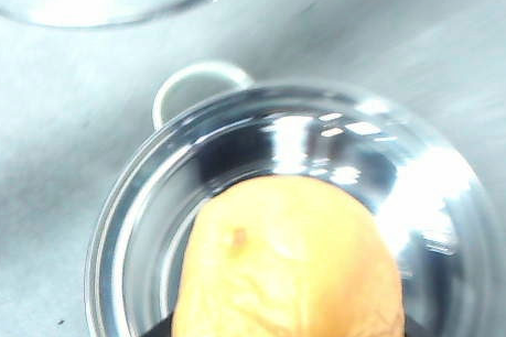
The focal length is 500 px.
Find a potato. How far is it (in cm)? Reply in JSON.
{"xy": [288, 332], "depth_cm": 9.0}
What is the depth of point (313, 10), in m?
0.49
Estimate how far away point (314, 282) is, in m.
0.09
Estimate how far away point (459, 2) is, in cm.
49.5
